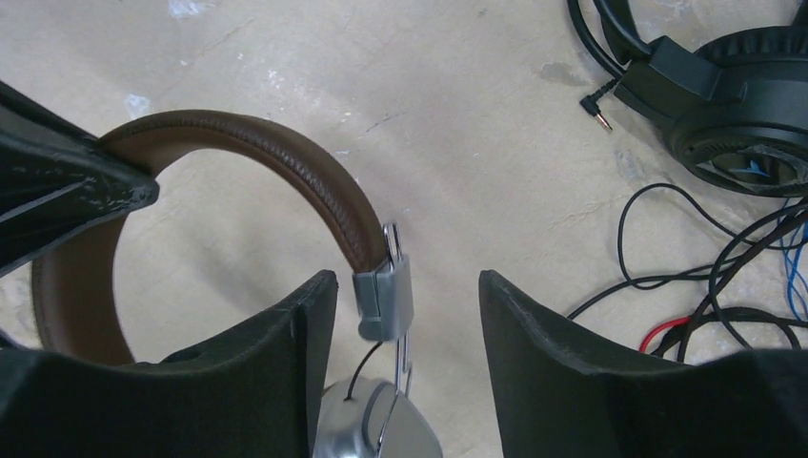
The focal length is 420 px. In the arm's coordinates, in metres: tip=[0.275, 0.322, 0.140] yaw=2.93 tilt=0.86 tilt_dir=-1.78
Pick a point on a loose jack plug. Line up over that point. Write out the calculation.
Loose jack plug: at (592, 104)
Spot straight below the gripper: (407, 278)
Offset right in the image ≈ 0.118 m
Offset up in the image ≈ 0.095 m
Image right, in the arm's axes = (cos(yaw), sin(yaw)) = (cos(2.93), sin(2.93)) = (-0.978, 0.210)
Image up, in the arm's axes = (-sin(yaw), cos(yaw)) = (-0.210, -0.978)
Move = offset right × image right + offset up × image up = 0.118 × (-0.978, 0.210) + 0.095 × (-0.210, -0.978) = (-0.135, -0.068) m
Goal = tip + move = (0.275, 0.322) + (-0.135, -0.068) = (0.140, 0.254) m
Distance to move = √((-0.135)² + (-0.068)²) = 0.151 m
Lined up already (within 0.02 m)? 0.151 ≥ 0.02, so no
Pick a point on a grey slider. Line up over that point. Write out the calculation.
Grey slider: at (384, 296)
Spot straight below the gripper: (407, 278)
Offset right in the image ≈ -0.008 m
Offset up in the image ≈ -0.005 m
Image right, in the arm's axes = (cos(yaw), sin(yaw)) = (cos(2.93), sin(2.93)) = (-0.978, 0.210)
Image up, in the arm's axes = (-sin(yaw), cos(yaw)) = (-0.210, -0.978)
Move = offset right × image right + offset up × image up = -0.008 × (-0.978, 0.210) + (-0.005) × (-0.210, -0.978) = (0.009, 0.003) m
Goal = tip + move = (0.275, 0.322) + (0.009, 0.003) = (0.284, 0.325) m
Distance to move = √(0.009² + 0.003²) = 0.009 m
Lined up already (within 0.02 m)? 0.009 < 0.02, so yes
